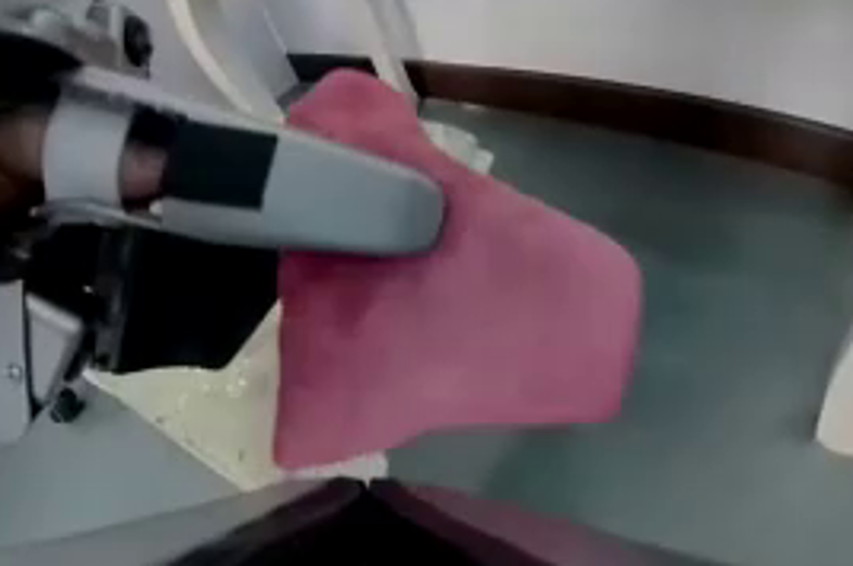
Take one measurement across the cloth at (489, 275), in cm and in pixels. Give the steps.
Actual span ≈ 10.8 cm
Edges: (281, 267), (637, 281)
Span in pixels = √((637 - 281)² + (281 - 267)²) = 356 px
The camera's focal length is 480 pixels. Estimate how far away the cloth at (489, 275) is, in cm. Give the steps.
Depth = focal length × actual span / span in pixels = 480 × 10.8 / 356 = 14.6 cm
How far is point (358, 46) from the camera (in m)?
1.22
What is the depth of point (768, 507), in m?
0.41
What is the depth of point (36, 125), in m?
0.10
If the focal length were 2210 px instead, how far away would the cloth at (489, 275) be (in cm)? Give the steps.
Depth = focal length × actual span / span in pixels = 2210 × 10.8 / 356 = 67.0 cm
